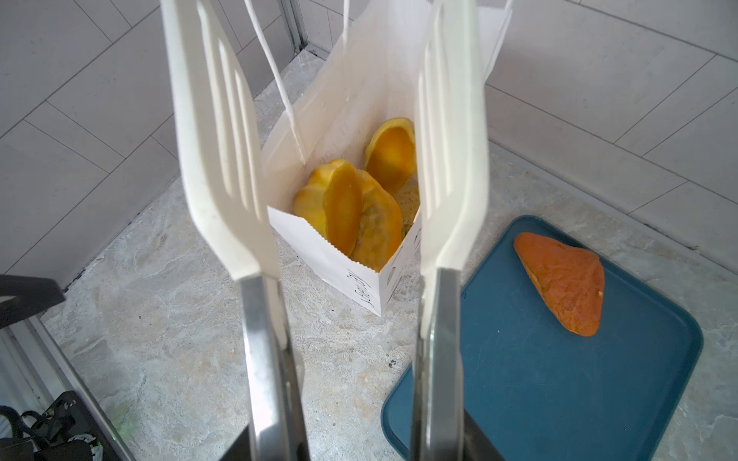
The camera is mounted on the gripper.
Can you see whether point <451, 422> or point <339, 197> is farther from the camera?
That's point <339, 197>.
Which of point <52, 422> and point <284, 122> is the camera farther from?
Point <52, 422> is more distant.
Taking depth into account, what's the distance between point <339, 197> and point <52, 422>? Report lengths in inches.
My estimate is 21.4 inches.
